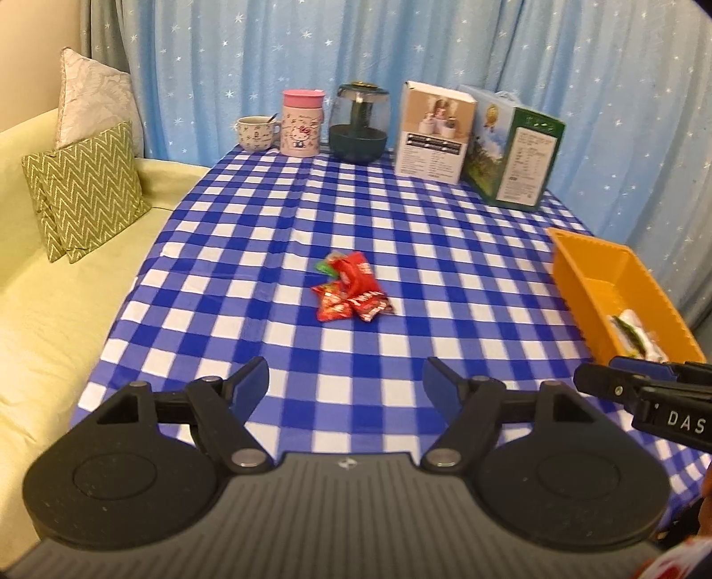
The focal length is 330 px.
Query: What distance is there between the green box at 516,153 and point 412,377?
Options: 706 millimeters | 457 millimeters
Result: 457 millimeters
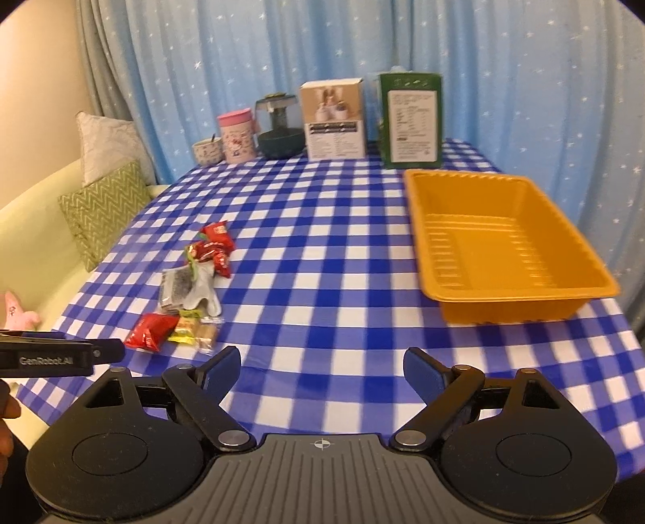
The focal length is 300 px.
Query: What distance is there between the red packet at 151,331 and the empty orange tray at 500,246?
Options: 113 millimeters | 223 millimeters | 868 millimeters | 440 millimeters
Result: 440 millimeters
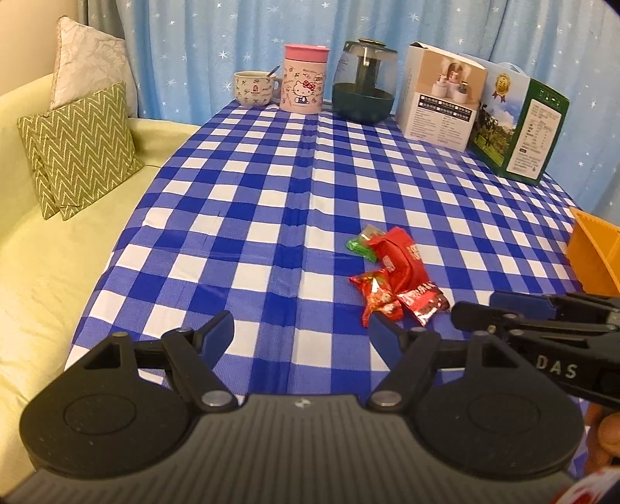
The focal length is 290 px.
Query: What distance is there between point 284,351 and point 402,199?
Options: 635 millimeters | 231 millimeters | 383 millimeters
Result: 231 millimeters
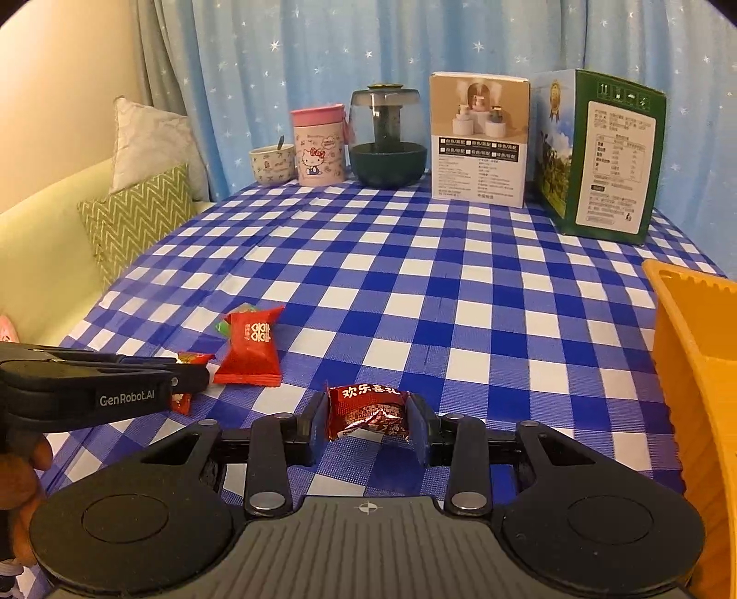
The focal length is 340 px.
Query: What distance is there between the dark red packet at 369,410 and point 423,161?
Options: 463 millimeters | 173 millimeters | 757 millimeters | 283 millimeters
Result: 463 millimeters
